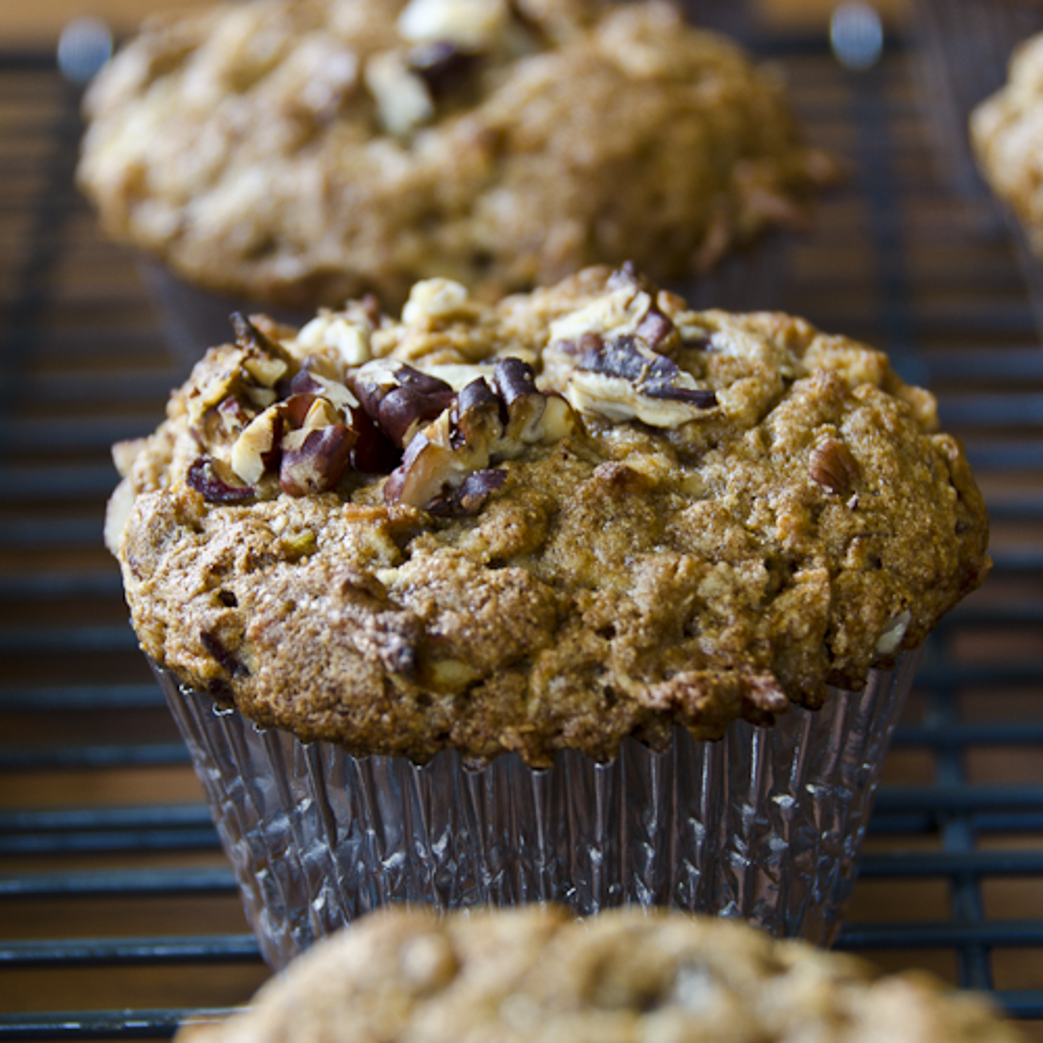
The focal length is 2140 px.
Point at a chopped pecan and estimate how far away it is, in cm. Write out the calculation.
Pixel: (478, 439)
Opposite edges: (386, 501), (541, 393)
Span in pixels = √((541 − 386)² + (501 − 393)²) = 189 px
Real span ≈ 1.7 cm
Depth = focal length × real span / span in pixels = 2140 × 1.7 / 189 = 19.2 cm
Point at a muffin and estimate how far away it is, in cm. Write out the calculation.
Pixel: (545, 597)
Opposite edges: (132, 610), (983, 578)
Span in pixels = √((983 − 132)² + (610 − 578)²) = 852 px
Real span ≈ 7.7 cm
Depth = focal length × real span / span in pixels = 2140 × 7.7 / 852 = 19.3 cm
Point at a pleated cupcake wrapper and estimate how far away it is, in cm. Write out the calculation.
Pixel: (551, 818)
Opposite edges: (220, 831), (864, 812)
Span in pixels = √((864 − 220)² + (831 − 812)²) = 644 px
Real span ≈ 5.9 cm
Depth = focal length × real span / span in pixels = 2140 × 5.9 / 644 = 19.6 cm
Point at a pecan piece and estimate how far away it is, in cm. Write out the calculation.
Pixel: (635, 384)
Opposite edges: (576, 370), (716, 403)
Span in pixels = √((716 − 576)² + (403 − 370)²) = 144 px
Real span ≈ 1.3 cm
Depth = focal length × real span / span in pixels = 2140 × 1.3 / 144 = 19.3 cm
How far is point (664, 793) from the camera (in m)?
0.19
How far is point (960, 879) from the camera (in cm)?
22.4
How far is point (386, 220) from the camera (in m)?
0.26
